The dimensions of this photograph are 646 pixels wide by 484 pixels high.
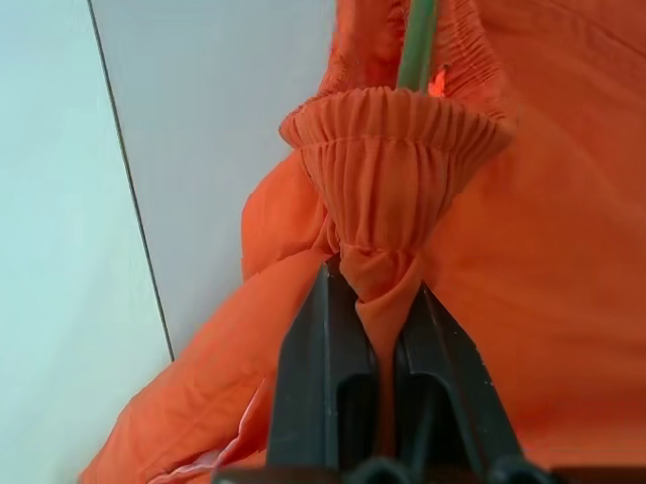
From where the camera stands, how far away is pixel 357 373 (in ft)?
0.197

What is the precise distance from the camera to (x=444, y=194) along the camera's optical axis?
0.066m

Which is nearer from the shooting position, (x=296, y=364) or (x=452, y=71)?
(x=296, y=364)

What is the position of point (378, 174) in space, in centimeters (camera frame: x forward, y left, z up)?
(6.4, -0.9, 1.1)

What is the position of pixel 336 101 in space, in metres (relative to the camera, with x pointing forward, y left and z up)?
(0.064, -0.002, 0.023)

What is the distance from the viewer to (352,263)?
0.221ft

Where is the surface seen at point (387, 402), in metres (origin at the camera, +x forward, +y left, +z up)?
(0.066, -0.011, -0.027)

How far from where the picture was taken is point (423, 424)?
6.2 centimetres

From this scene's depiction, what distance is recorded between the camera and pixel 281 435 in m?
0.056

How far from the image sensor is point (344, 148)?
0.214ft

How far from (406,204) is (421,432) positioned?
0.120 feet

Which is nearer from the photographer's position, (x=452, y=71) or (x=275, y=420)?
(x=275, y=420)

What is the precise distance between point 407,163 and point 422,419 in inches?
1.60

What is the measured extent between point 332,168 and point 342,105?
10 millimetres

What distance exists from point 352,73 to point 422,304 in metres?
0.059

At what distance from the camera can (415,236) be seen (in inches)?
2.61

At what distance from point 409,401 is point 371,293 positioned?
0.018 meters

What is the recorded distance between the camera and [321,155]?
0.224 ft

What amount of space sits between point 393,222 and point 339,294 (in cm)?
1.6

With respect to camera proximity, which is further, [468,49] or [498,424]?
[468,49]

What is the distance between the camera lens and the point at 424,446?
63 mm
